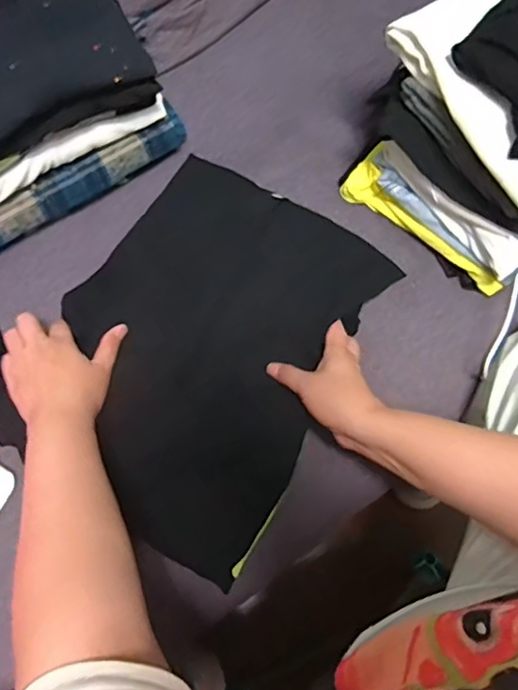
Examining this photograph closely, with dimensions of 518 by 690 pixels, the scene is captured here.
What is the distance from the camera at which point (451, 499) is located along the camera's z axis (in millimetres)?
462

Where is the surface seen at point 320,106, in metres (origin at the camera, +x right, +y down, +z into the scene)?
(0.081, -0.330, 0.778)

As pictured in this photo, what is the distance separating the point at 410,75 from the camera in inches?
22.18

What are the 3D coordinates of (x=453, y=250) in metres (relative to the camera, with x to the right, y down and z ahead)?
(0.218, -0.107, 0.646)

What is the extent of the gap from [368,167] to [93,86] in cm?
32.5

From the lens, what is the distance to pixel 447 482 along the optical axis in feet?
1.501

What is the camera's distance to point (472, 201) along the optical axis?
584 millimetres

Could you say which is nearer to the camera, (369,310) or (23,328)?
(23,328)

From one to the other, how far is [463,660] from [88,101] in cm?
56.3

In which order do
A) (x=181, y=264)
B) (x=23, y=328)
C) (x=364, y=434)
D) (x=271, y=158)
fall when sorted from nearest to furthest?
(x=364, y=434) → (x=23, y=328) → (x=181, y=264) → (x=271, y=158)

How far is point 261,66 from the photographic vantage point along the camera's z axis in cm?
79.5

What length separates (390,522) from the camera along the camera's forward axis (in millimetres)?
918

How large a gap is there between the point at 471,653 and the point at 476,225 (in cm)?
42.3

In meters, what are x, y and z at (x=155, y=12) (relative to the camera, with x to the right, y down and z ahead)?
(-0.140, -0.442, 0.735)

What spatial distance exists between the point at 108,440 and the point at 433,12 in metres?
0.518

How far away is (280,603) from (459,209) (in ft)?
2.114

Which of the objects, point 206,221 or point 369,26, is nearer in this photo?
point 206,221

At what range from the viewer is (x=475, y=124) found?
52.5cm

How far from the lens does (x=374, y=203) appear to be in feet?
2.257

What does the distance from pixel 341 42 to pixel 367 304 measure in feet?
1.378

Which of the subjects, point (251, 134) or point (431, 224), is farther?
point (251, 134)

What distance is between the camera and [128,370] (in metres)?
0.575

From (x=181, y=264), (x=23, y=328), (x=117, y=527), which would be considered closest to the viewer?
(x=117, y=527)
